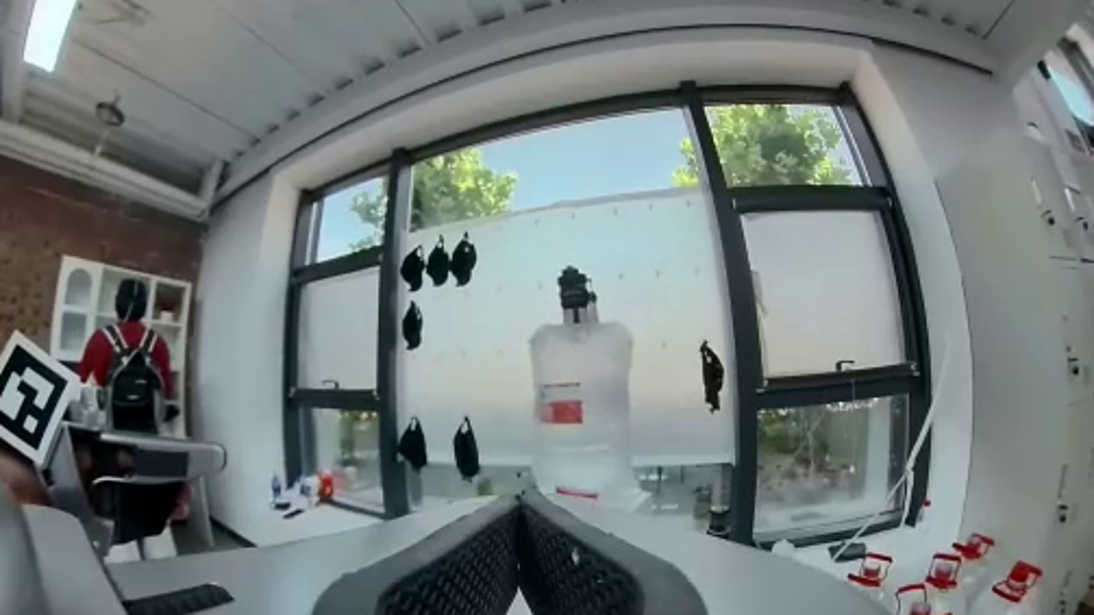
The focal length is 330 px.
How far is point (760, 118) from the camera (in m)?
1.266
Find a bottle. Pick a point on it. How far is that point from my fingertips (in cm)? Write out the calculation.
Where the fingertips would meet: pixel (501, 492), depth ≈ 10.7 cm
Bottle: pixel (579, 357), depth ≈ 79.0 cm
Forward = object depth - fingertip depth = 79.0 - 10.7 = 68.3 cm
Right of the fingertips ≈ 14.6 cm
Down from the fingertips ≈ -0.7 cm
Distance = sqrt(forward^2 + right^2 + down^2) = sqrt(68.3^2 + 14.6^2 + (-0.7)^2) = 69.8 cm
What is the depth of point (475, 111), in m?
1.563
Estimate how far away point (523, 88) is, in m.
1.410
